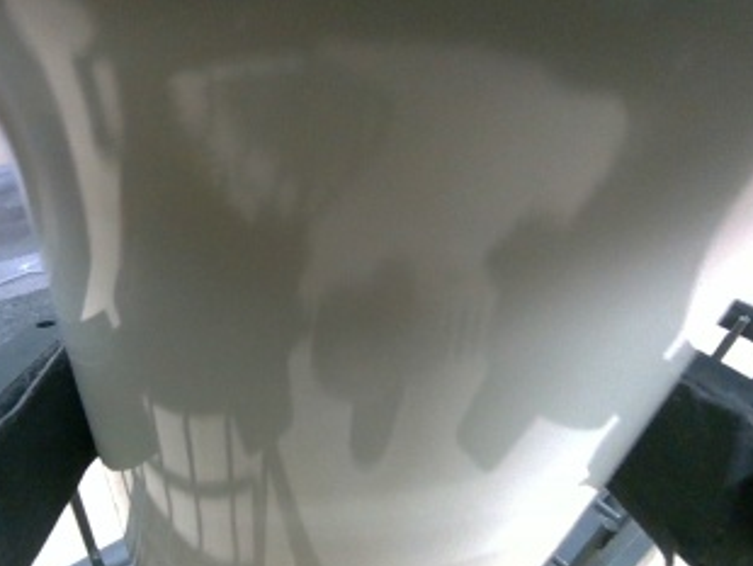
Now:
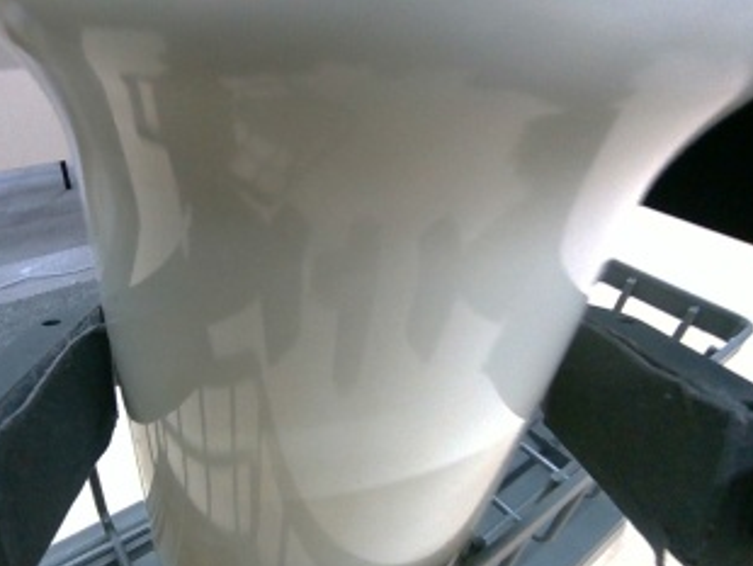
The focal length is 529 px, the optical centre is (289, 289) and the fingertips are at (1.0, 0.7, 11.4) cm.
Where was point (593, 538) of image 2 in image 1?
out of view
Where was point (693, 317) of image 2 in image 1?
[743, 326]
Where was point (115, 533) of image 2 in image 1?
out of view
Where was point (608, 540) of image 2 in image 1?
out of view
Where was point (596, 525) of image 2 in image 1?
[631, 556]
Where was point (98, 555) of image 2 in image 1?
out of view
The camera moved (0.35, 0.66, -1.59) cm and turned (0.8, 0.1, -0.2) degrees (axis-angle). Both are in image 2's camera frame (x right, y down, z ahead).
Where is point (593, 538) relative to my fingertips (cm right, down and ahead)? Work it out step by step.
In image 1: out of view, so can't triangulate
Depth ≈ 20.3 cm
Right of the camera ≈ 11.8 cm
Down from the camera ≈ 9.7 cm
From the fingertips = (right, down, depth) − fingertips = (11.8, 9.7, 20.3) − (1.0, 0.7, 11.4) = (10.8, 9.0, 8.9) cm
Between the fingers? no
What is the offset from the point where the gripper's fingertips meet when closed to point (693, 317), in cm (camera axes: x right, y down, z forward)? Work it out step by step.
In image 1: (743, 326)
Lens distortion: small
With the camera's turn undone = (743, 326) rotated by (-0.8, -0.1, 0.2) degrees = (742, 335)
Disparity in x = 742 − 693 = 49 px
Pixels from centre = 742 − 289 = 453 px
Depth = (focal length × move right − pixels from centre × move ahead) ÷ disparity = (529 × 0.35 − 453 × (-1.59)) ÷ 49 = (185.15 − (-720.27)) ÷ 49 = 905.42 ÷ 49 = 18.5 cm
Right of the camera ≈ 14.3 cm
Down from the camera ≈ 1.0 cm
From the fingertips = (right, down, depth) − fingertips = (14.3, 1.0, 18.5) − (1.0, 0.7, 11.4) = (13.3, 0.3, 7.1) cm
Between the fingers? no
